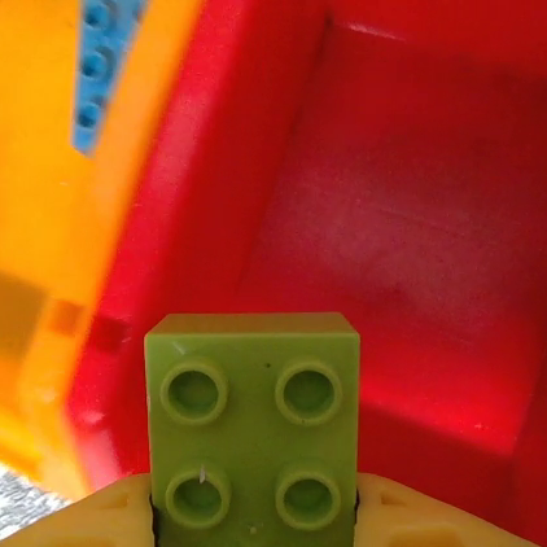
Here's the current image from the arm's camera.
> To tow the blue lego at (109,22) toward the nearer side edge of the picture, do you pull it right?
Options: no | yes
no
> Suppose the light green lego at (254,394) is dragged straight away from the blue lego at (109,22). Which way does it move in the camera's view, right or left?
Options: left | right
right
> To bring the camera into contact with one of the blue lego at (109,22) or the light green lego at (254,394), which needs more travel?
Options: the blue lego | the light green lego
the blue lego
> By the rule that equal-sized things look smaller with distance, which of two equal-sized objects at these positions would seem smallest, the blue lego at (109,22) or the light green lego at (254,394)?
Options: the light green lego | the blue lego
the blue lego
